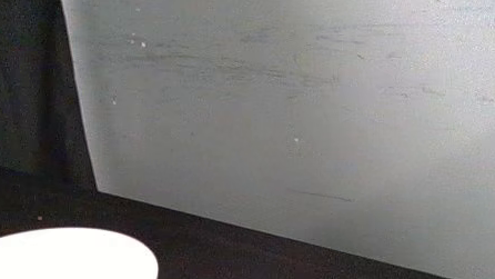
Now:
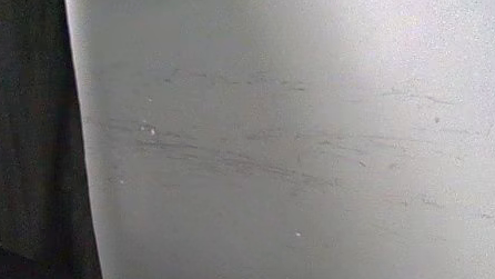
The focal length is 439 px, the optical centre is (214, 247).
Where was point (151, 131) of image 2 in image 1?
[141, 44]
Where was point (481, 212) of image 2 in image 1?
[482, 96]
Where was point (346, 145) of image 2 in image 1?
[344, 37]
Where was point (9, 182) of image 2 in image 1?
out of view
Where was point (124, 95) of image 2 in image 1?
[111, 6]
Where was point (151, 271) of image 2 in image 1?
[149, 195]
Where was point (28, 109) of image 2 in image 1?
[12, 25]
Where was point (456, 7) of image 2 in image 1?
out of view
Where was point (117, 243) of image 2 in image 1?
[113, 169]
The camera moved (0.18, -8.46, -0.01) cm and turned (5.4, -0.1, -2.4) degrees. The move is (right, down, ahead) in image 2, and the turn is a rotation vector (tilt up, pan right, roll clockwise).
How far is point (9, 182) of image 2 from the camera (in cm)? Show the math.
Same point in image 1: out of view, so can't triangulate
Estimated depth ≈ 88.3 cm
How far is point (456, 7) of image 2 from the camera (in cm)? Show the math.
Same point in image 1: out of view, so can't triangulate
Estimated depth ≈ 55.2 cm
